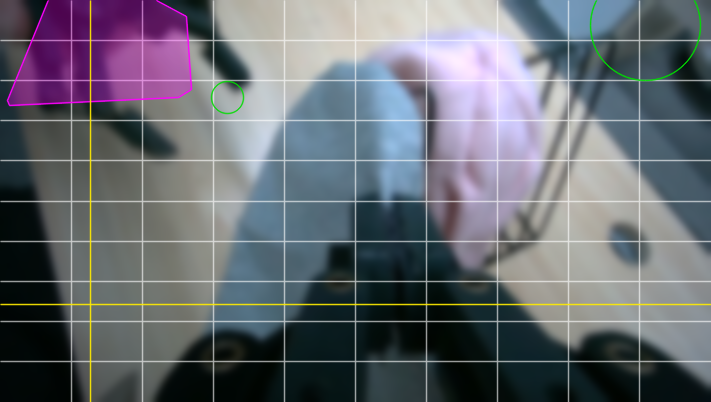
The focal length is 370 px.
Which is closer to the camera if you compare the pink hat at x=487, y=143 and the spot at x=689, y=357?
The pink hat at x=487, y=143.
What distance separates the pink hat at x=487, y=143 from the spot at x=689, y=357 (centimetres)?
~35.1 cm.
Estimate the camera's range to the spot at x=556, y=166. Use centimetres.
~42.1 cm.
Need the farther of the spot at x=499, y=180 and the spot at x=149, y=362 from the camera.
The spot at x=149, y=362.
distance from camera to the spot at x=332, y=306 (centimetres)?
~6.3 cm.
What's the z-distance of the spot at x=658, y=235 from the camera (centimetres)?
~40.7 cm.
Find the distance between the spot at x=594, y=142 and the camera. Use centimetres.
~44.7 cm.
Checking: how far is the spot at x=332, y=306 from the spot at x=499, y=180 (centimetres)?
~17.4 cm.
